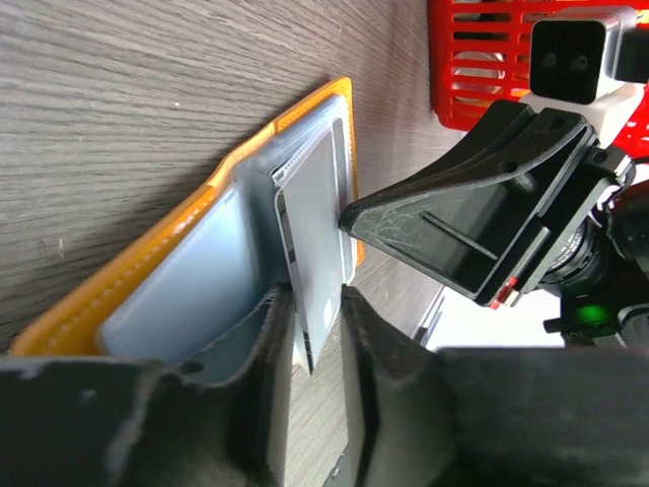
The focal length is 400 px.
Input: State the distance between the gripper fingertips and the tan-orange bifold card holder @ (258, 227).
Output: 3.5 cm
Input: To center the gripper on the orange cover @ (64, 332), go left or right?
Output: Left
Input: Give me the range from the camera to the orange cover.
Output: 7.8 cm
